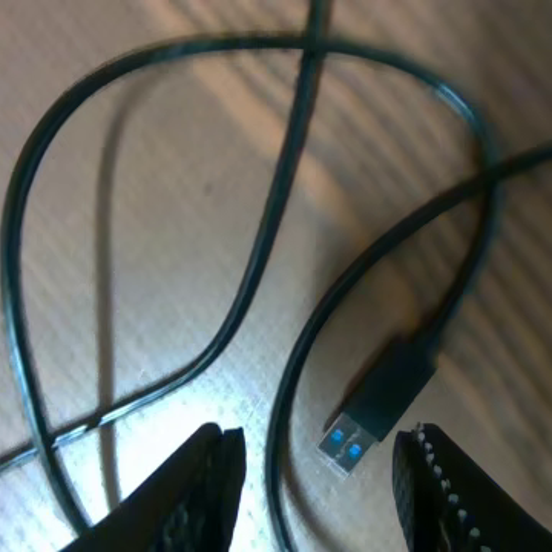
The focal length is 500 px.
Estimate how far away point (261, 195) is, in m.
0.147
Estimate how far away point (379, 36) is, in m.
0.149
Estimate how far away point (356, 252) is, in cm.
14.7
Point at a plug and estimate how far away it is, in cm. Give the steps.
Location: (396, 377)
Endpoints: (331, 463), (424, 339)
Size in pixels = sqrt((424 - 331)^2 + (463 - 339)^2) = 155 px
Physical size: about 4.5 cm
Depth = focal length * physical size / size in pixels = 500 * 4.5 / 155 = 14.5 cm
